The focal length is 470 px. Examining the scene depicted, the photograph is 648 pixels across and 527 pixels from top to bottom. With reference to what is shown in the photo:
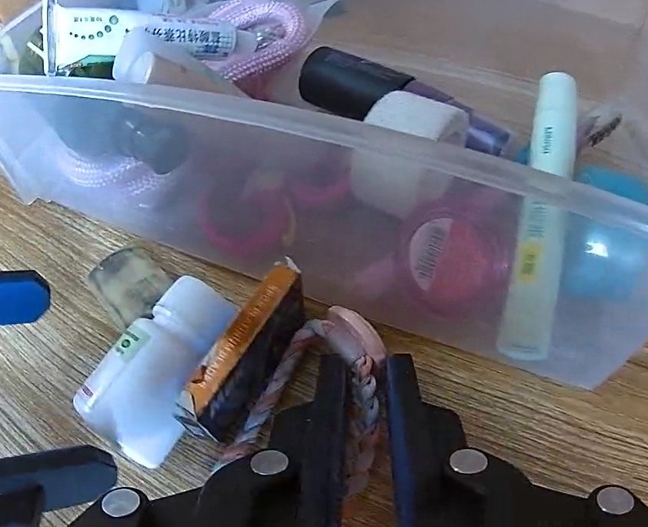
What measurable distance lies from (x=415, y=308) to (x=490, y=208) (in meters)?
0.049

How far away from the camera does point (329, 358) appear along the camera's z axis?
11.2 centimetres

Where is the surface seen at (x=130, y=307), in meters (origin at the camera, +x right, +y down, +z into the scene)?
(-0.062, 0.014, 0.143)

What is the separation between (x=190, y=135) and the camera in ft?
0.338

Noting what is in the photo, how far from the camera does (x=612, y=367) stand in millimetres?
106

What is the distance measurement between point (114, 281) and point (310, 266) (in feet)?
0.232

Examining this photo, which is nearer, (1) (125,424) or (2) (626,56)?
(1) (125,424)

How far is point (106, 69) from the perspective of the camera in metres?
0.128

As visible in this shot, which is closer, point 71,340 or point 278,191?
point 278,191

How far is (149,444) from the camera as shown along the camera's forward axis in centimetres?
10.9

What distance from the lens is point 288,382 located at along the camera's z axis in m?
0.130

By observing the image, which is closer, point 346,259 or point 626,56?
point 346,259

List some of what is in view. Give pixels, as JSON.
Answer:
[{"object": "braided cord", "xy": [361, 397]}]

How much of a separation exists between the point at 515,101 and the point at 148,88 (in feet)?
0.548

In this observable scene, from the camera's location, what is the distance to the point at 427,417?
3.64 inches

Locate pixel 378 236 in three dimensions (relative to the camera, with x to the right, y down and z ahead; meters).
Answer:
(0.012, -0.006, 0.105)

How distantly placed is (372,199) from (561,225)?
3.7 cm

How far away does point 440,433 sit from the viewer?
87mm
